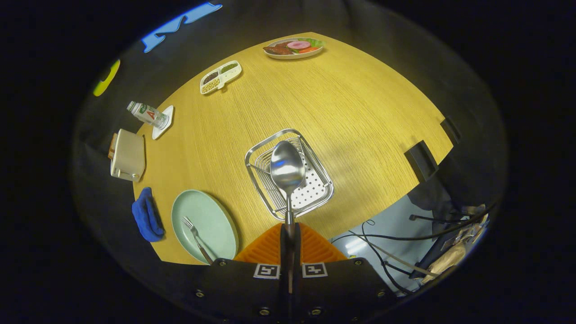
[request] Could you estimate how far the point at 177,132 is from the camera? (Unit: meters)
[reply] Roughly 0.328 m.
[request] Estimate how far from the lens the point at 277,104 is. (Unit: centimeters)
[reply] Somewhere near 28.4 cm.
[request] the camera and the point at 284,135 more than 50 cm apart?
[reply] No
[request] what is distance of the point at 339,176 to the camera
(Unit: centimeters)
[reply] 23.3 cm from the camera.
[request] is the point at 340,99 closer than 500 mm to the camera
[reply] Yes
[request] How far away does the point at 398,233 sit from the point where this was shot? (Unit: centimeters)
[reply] About 75.4 cm from the camera.
